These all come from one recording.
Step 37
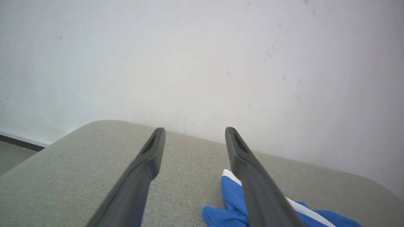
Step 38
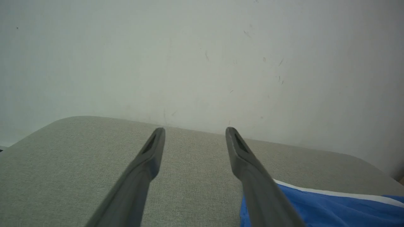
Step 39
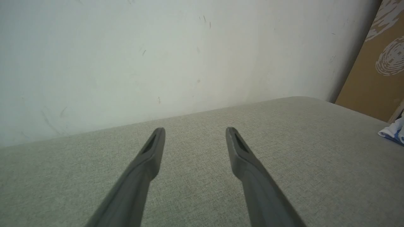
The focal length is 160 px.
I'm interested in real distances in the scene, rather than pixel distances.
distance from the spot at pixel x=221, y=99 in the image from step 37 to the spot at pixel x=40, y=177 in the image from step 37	21 inches
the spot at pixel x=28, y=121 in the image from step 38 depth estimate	24 inches
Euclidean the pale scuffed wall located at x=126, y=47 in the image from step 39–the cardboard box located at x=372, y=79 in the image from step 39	42 inches
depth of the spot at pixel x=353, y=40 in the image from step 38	20 inches
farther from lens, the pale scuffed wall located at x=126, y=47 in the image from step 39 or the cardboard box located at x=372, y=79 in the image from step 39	The cardboard box
